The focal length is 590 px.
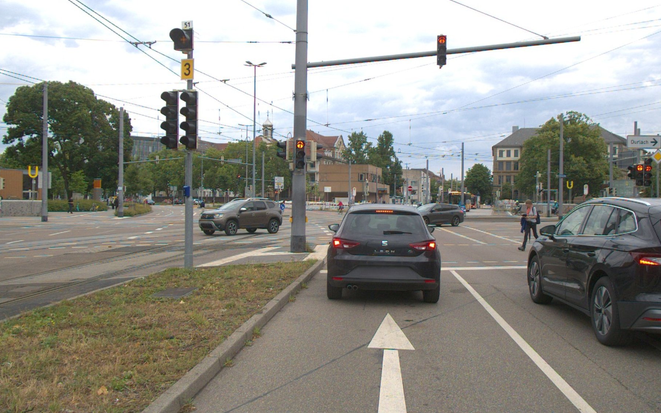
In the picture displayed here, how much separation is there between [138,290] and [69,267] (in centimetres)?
535

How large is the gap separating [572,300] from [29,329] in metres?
6.60

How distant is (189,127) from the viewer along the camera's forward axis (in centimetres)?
1152

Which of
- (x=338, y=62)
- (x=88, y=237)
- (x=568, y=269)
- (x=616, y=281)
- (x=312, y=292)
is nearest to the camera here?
(x=616, y=281)

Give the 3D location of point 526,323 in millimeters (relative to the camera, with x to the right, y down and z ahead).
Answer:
(2509, 1424, 7560)

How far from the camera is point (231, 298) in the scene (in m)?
8.44

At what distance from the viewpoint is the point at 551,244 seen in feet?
28.5

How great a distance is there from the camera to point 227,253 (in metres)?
17.3

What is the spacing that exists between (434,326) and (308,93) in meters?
11.2

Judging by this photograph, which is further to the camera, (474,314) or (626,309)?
(474,314)

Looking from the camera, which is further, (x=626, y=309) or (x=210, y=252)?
(x=210, y=252)

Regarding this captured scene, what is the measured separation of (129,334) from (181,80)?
6.83 meters

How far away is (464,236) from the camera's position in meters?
27.8

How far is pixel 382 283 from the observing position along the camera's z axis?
8567mm

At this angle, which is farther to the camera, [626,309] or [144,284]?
[144,284]

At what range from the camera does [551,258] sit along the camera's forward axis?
870 centimetres

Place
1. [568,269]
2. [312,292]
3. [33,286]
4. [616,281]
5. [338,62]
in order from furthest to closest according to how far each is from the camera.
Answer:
[338,62]
[33,286]
[312,292]
[568,269]
[616,281]

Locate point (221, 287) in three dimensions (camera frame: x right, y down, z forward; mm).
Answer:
(-1760, 1239, 9581)

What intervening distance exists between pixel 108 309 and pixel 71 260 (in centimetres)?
821

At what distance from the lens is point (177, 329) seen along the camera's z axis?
6.44 meters

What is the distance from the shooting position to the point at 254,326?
665 cm

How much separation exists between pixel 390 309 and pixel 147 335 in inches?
142

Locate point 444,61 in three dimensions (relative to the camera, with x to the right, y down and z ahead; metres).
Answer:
(3.30, -4.00, 17.05)
